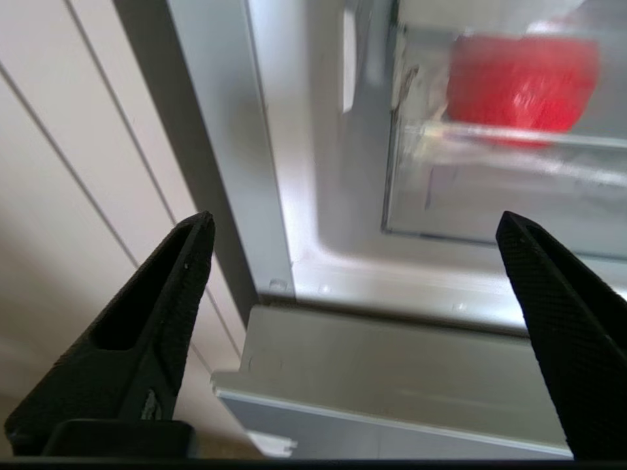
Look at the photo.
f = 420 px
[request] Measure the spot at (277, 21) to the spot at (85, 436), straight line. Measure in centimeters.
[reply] 12.3
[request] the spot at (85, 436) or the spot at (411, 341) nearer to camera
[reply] spot at (85, 436)
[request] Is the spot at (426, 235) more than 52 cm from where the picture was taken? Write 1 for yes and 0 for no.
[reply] 0
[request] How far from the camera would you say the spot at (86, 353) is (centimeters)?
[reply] 8.0
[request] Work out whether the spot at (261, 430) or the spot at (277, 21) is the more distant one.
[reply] spot at (261, 430)
